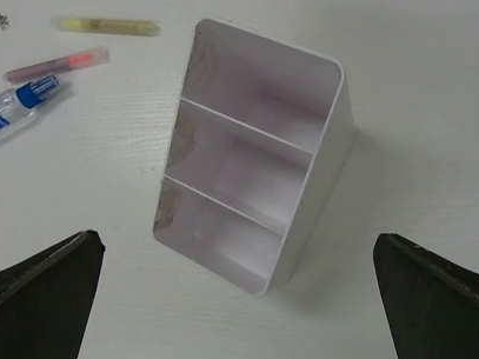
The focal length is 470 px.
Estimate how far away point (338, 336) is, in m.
0.35
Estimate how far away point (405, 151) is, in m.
0.35
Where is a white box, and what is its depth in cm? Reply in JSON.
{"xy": [243, 85], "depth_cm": 35.2}
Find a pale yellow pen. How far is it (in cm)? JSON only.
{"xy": [67, 25], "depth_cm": 46.6}
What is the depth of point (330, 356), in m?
0.35
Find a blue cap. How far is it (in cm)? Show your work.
Pixel: (35, 91)
Edges: (20, 100), (58, 81)
Span in the image = √((58 − 20)² + (100 − 81)²) = 42 px
Real span ≈ 4.1 cm
Distance = focal length × real span ÷ span in the image = 470 × 4.1 ÷ 42 = 45.9 cm
